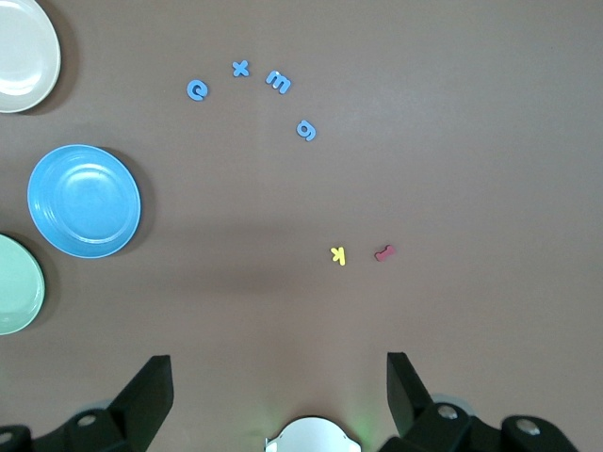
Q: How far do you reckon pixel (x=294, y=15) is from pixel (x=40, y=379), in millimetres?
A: Somewhere around 838 mm.
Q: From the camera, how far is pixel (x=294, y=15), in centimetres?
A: 58.3 cm or so.
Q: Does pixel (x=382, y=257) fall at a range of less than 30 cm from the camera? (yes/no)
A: no
